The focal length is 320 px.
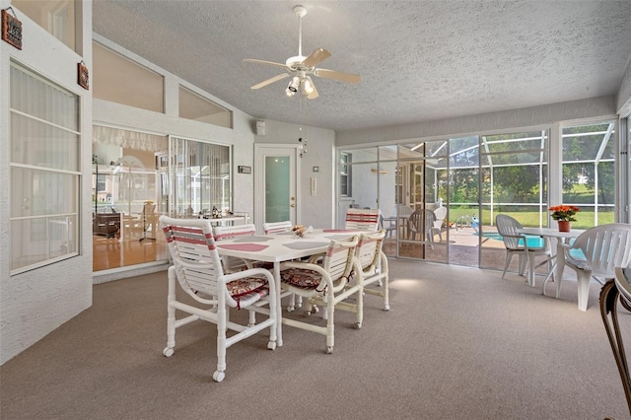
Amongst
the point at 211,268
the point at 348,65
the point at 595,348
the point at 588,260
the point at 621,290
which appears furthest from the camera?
the point at 348,65

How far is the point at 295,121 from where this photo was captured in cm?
658

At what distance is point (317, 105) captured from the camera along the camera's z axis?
552 cm

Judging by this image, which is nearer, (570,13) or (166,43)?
(570,13)

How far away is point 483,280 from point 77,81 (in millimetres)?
5384

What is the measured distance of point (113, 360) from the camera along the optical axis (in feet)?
7.36

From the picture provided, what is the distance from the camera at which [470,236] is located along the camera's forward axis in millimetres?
5797

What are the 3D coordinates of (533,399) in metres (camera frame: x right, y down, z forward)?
(1.22, 1.06, 1.81)

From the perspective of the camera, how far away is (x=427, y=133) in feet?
19.5

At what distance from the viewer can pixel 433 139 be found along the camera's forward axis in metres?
5.89

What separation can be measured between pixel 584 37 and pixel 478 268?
3.47m

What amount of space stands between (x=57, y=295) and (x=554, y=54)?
538cm

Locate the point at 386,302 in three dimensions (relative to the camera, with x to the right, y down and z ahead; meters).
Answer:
(0.73, 0.94, 3.28)

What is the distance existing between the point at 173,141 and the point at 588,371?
5.55 meters

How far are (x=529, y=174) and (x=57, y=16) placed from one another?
6.28m

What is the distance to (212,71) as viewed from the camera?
4773mm

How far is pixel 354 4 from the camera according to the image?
2.87m

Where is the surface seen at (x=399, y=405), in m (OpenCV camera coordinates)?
(0.46, 1.06, 1.76)

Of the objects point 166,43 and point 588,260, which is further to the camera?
point 166,43

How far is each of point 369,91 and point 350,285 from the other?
2855 millimetres

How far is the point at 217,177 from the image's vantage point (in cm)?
599

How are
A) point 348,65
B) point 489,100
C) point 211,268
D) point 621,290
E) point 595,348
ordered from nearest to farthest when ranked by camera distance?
point 621,290
point 211,268
point 595,348
point 348,65
point 489,100

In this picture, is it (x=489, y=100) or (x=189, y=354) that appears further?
(x=489, y=100)
